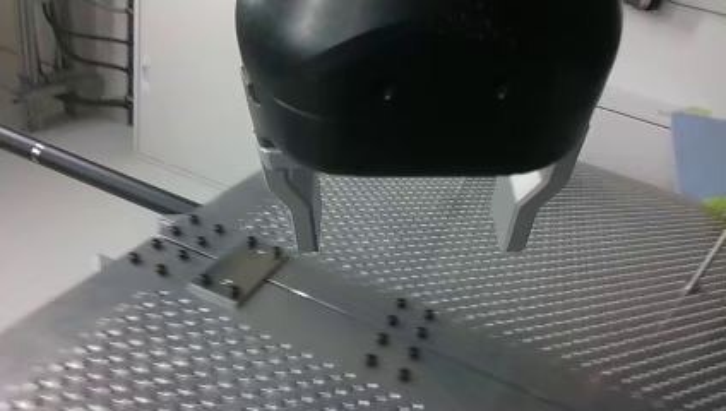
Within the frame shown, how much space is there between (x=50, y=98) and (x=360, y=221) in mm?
1994

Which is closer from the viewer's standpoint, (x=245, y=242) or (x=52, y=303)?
(x=52, y=303)

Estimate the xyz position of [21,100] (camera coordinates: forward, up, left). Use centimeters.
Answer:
(195.7, 45.7, 130.6)

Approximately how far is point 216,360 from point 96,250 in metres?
1.36

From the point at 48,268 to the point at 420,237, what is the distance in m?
1.27

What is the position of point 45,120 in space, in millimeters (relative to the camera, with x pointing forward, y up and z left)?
(2105, 408, 1305)

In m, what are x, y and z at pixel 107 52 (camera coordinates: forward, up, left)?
(2.132, 0.692, 1.069)

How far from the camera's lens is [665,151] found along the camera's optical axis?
4.644ft

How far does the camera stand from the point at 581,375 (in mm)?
494

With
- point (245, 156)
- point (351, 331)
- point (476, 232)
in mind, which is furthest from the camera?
point (245, 156)

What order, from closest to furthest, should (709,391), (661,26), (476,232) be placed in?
(709,391)
(476,232)
(661,26)

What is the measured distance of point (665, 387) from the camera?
50.6cm

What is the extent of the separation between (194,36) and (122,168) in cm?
57.9

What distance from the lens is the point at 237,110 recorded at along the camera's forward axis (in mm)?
1799

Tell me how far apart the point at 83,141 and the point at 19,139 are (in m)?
1.56

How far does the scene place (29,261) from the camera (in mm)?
1480

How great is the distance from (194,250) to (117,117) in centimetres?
202.2

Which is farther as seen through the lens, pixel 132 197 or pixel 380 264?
pixel 132 197

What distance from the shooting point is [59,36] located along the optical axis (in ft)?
6.61

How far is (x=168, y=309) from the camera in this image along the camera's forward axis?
0.44 m

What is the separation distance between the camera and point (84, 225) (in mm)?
1665

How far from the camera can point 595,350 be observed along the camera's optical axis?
532 millimetres

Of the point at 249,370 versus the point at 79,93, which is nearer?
the point at 249,370
